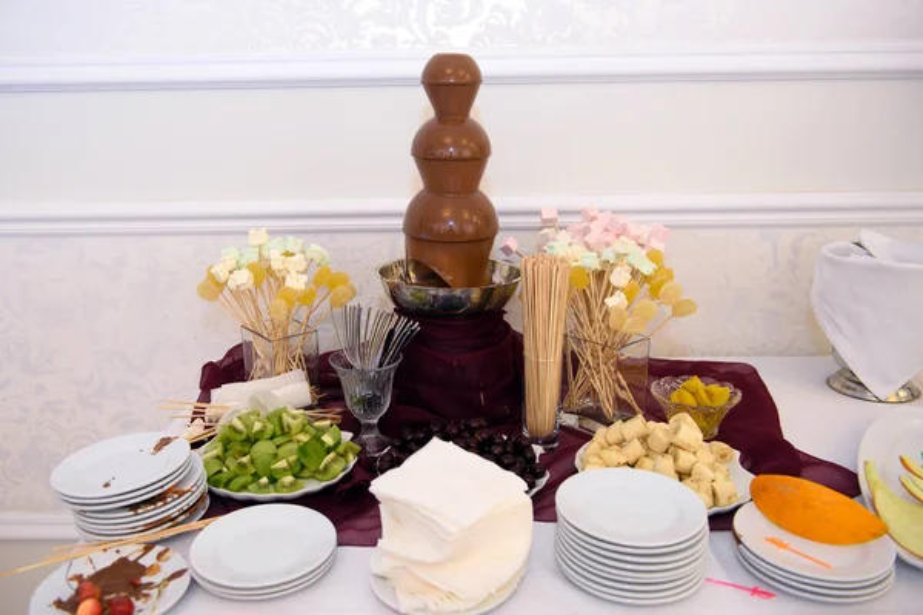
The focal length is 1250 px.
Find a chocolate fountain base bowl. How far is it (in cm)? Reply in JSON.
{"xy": [446, 294], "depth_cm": 175.5}
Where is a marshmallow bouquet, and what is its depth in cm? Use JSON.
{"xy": [609, 297], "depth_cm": 172.3}
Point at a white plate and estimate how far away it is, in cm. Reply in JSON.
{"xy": [733, 468], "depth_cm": 163.8}
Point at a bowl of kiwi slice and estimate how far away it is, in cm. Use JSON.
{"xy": [276, 455], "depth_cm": 160.1}
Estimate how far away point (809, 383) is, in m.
1.965
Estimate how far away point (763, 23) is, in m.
1.974
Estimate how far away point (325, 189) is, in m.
2.070
